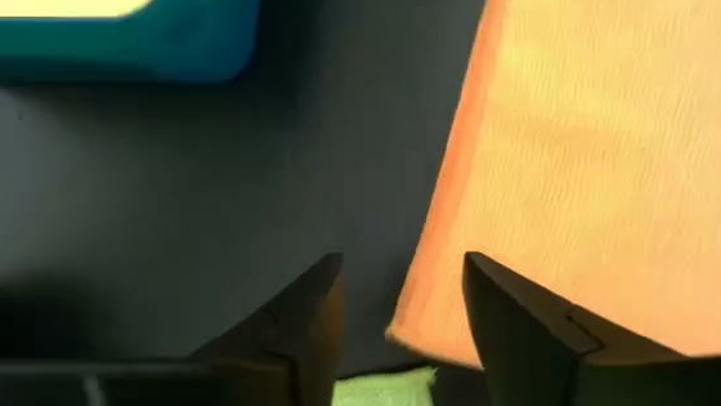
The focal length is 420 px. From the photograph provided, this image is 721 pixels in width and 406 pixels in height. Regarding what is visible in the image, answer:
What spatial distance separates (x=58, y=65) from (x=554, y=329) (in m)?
0.204

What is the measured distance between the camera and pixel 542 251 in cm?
16.0

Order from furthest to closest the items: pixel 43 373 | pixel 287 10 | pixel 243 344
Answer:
pixel 287 10, pixel 243 344, pixel 43 373

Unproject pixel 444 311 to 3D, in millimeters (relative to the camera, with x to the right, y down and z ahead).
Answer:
(33, 43, 164)

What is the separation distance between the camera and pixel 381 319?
6.68 inches

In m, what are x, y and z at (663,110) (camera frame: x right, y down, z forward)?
(0.118, -0.036, 0.158)

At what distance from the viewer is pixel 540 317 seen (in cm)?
6.9

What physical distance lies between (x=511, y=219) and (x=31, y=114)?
0.245 meters

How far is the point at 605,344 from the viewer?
6.0 cm

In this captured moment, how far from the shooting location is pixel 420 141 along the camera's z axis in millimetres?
176

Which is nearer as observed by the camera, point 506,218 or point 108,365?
point 108,365

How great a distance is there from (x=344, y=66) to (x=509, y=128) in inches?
3.02

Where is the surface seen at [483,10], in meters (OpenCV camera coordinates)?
(0.053, -0.083, 0.177)

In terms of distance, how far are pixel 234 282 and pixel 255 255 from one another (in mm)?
15

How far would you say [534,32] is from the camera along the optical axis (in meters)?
0.172

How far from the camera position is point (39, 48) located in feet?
0.511

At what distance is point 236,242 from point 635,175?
0.545ft

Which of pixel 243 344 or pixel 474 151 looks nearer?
pixel 243 344

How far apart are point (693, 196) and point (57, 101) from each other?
29.4 centimetres

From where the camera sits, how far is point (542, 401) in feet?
0.223

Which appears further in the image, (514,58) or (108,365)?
(514,58)

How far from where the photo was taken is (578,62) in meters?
0.166

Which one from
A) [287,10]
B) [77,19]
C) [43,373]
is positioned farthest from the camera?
[287,10]
